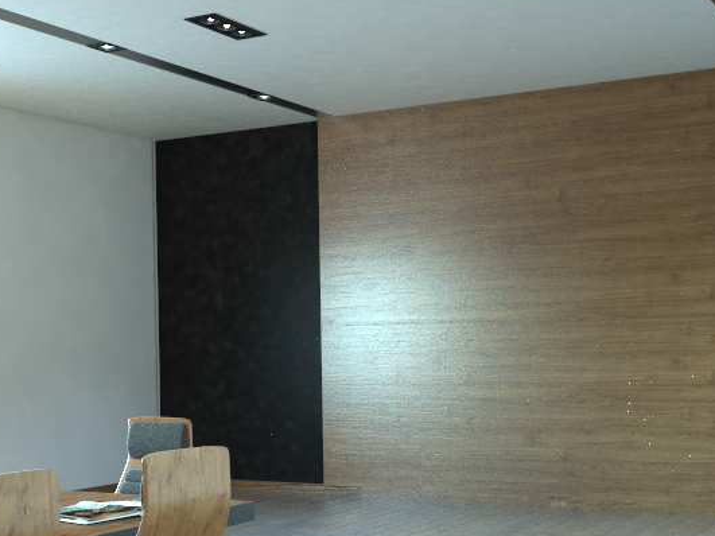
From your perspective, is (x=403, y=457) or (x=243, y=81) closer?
(x=243, y=81)

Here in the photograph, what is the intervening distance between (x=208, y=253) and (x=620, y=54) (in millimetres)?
4971

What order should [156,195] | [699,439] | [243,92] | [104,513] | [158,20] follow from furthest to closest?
[156,195] → [243,92] → [699,439] → [158,20] → [104,513]

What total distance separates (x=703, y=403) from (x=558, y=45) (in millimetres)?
3206

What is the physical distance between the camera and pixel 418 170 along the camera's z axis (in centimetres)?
1132

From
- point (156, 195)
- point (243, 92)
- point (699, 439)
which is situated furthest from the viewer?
point (156, 195)

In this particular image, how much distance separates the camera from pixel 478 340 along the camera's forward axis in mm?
10932

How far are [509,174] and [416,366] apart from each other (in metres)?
1.98

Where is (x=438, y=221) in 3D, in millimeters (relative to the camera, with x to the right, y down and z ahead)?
(752, -427, 11194)

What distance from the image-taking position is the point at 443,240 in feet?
36.6

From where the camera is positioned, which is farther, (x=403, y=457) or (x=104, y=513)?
(x=403, y=457)

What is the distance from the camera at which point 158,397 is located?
41.9ft

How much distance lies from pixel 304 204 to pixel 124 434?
9.98ft

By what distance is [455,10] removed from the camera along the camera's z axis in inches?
323

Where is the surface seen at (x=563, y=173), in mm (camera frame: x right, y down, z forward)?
(1814, -829, 10626)

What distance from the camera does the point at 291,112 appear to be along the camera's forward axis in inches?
455

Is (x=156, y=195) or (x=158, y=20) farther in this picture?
(x=156, y=195)

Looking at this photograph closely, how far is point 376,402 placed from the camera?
11.4 metres

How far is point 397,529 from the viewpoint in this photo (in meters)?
9.34

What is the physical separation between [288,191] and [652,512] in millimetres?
4757

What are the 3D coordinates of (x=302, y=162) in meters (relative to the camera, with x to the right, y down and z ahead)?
(-0.55, -1.05, 12.07)

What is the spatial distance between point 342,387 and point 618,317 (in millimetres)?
2817

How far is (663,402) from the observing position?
10.1 m
